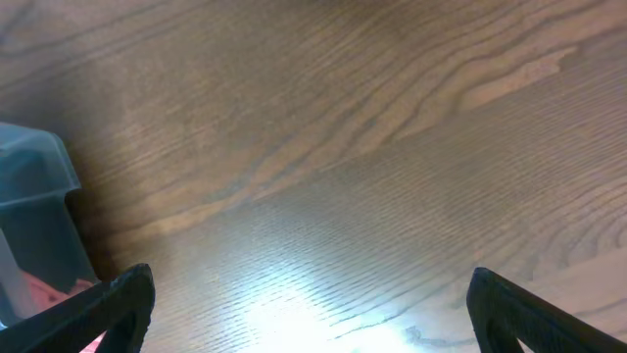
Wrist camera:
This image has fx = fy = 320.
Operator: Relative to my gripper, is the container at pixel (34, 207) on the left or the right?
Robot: Pretty sure it's left.
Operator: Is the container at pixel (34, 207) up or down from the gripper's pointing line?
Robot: It's down.
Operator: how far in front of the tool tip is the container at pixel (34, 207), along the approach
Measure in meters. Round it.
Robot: The container at pixel (34, 207): 0.17 m.
